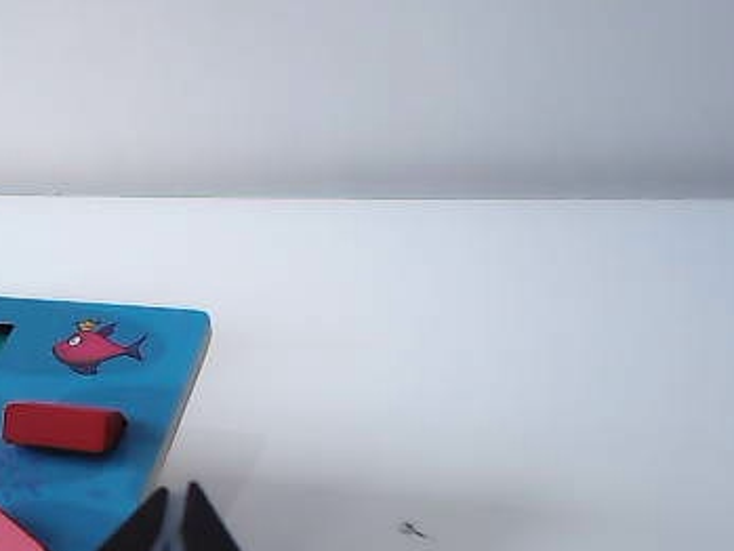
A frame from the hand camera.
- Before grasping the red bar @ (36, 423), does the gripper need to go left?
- yes
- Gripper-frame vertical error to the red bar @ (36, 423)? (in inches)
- 2.0 inches down
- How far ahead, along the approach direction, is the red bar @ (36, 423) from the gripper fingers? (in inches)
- approximately 4.7 inches
